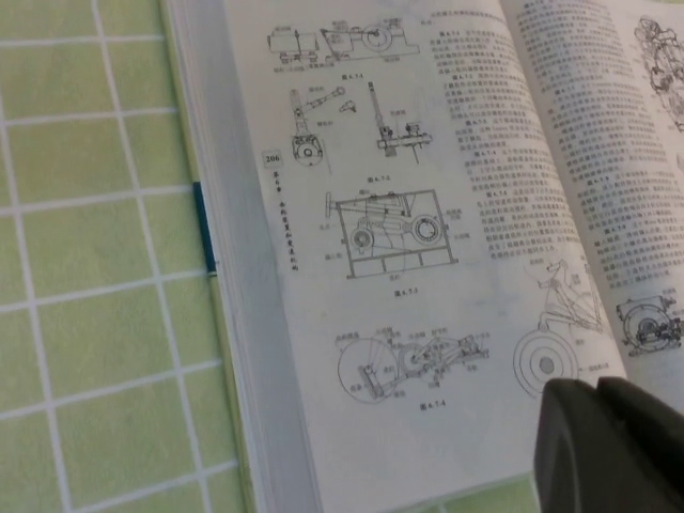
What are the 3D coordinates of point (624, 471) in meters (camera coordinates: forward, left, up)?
(0.080, -0.035, -0.026)

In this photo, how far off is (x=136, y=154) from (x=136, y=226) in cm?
3.8

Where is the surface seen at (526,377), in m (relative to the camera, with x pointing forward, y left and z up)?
(0.299, -0.087, -0.052)

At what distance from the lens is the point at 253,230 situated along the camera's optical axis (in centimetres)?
28.1

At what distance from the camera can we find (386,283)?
287mm

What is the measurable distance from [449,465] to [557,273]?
116mm

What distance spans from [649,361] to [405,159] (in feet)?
0.528

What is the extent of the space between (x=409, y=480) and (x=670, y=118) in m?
0.282

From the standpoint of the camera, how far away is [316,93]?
310mm

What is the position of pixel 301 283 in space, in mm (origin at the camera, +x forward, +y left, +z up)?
(277, 16, -8)

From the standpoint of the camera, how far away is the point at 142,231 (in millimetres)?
302

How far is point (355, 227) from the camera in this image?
0.292m

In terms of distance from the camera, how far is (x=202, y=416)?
27.6cm

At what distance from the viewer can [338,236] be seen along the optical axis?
11.32 inches

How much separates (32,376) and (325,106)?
6.89 inches

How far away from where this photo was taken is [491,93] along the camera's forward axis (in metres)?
0.351

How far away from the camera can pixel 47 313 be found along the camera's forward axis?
0.904 ft
